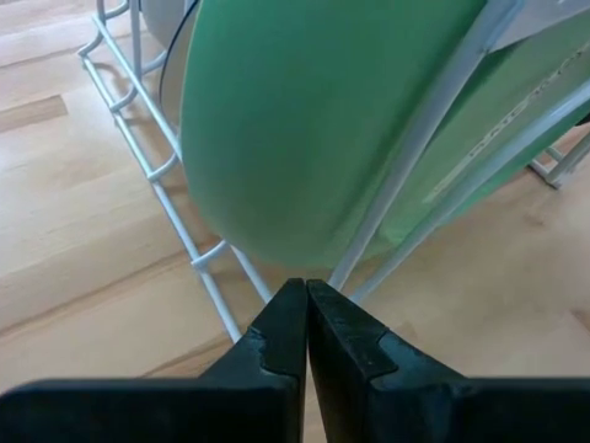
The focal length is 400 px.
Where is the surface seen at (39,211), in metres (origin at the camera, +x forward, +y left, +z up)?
(0.237, 0.159, 0.006)

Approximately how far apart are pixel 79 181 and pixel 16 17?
7.49 inches

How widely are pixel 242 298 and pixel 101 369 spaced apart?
0.270 ft

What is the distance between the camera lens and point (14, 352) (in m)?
0.20

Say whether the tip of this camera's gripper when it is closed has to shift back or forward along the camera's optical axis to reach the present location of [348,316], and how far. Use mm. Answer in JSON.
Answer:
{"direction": "back", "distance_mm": 29}

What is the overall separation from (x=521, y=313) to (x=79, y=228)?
27.5 cm

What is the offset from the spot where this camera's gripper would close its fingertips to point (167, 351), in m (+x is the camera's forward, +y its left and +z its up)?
(0.097, 0.071, -0.049)

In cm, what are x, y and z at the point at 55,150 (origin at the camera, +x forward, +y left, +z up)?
(26.1, 16.3, 4.8)

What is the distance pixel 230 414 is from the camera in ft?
0.11

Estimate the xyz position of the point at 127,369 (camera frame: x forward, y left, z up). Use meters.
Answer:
(0.199, 0.087, -0.077)

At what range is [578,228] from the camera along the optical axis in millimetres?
288

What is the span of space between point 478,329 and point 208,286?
16.1 centimetres

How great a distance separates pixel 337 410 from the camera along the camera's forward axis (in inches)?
3.00

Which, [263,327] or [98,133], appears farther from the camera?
[98,133]

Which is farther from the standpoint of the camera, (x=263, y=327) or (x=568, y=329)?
(x=568, y=329)

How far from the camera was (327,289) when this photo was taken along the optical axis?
0.10 meters

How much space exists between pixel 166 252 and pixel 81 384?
21.0 centimetres

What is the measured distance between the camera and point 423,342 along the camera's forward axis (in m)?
0.23

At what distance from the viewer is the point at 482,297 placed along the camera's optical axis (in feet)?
0.82

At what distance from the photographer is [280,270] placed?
9.47 inches

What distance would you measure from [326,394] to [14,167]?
0.26 meters

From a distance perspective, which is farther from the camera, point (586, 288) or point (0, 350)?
point (586, 288)

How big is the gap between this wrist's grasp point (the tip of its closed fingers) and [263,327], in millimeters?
36

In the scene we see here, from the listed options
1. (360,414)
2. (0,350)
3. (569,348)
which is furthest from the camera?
(569,348)

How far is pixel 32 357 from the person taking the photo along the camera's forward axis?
19.5 cm

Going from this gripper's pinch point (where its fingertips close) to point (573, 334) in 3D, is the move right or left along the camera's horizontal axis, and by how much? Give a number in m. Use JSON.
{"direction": "right", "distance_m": 0.163}

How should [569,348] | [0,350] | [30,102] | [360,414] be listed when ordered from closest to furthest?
[360,414], [0,350], [569,348], [30,102]
